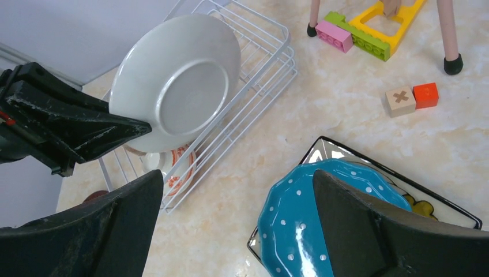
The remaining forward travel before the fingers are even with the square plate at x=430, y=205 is 5 centimeters.
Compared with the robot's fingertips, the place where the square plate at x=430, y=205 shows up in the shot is lower.
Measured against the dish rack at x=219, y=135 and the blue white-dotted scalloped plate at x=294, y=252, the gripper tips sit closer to the blue white-dotted scalloped plate.
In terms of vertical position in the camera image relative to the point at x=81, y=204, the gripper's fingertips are further up.
